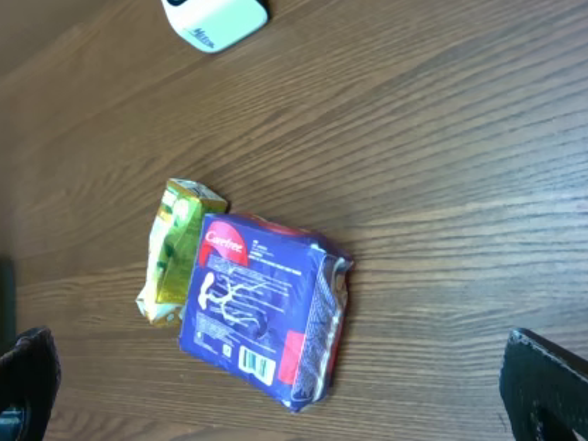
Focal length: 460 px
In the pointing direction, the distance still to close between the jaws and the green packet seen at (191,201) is 12.1 inches.
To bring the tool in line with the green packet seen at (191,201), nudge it left.
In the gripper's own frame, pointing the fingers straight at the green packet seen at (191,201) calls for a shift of 3.2 inches to the left and 4.7 inches down.
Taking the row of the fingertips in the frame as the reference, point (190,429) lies below it.
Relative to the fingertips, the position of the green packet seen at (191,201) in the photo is higher.
